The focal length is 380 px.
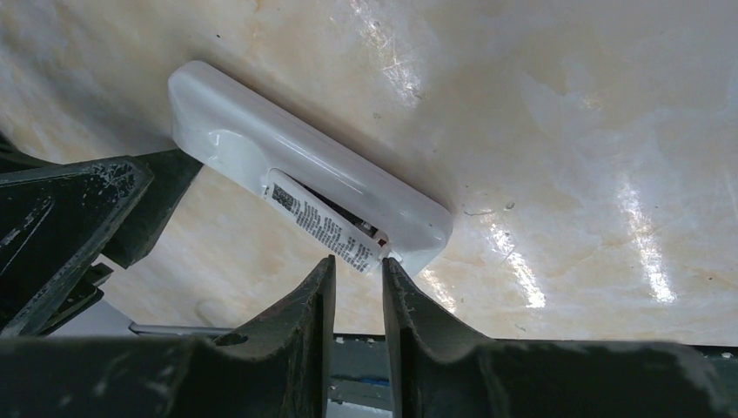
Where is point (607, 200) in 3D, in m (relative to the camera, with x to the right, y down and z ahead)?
(0.082, -0.004, 0.129)

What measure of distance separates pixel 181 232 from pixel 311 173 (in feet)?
0.607

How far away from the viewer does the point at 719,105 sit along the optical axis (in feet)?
0.320

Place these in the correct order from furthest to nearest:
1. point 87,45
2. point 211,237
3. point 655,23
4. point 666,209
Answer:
point 211,237 → point 87,45 → point 666,209 → point 655,23

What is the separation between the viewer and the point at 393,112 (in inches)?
5.46

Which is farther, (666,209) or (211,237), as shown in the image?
(211,237)

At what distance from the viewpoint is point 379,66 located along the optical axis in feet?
0.421

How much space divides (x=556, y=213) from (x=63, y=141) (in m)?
0.310

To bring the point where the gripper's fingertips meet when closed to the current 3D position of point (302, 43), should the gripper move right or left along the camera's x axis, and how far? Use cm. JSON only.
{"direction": "left", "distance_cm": 2.0}

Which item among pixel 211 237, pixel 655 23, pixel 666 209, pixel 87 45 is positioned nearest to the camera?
pixel 655 23

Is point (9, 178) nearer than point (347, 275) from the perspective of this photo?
Yes

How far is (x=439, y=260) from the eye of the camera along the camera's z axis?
0.186 m

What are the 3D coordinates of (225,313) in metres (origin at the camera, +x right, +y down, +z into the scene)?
(-0.144, 0.102, 0.376)

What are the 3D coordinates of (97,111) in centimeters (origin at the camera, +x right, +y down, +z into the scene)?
(-15.8, -5.8, 21.6)

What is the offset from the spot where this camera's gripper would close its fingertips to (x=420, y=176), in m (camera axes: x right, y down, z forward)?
(0.025, -0.035, 0.005)

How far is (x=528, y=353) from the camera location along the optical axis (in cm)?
3.4

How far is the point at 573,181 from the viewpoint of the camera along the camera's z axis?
129mm

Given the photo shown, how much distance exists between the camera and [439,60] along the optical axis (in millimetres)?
119

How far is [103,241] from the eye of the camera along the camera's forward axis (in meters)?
0.144

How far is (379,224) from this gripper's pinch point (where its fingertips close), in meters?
0.018

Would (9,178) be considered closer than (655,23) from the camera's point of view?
No

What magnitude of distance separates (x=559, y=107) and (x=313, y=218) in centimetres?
9.7

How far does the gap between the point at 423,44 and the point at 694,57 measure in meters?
0.070

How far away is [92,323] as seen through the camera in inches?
23.27

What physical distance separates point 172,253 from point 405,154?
0.258 m

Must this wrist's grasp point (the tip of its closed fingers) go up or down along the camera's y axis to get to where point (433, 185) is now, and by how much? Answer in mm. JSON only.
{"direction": "up", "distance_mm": 31}
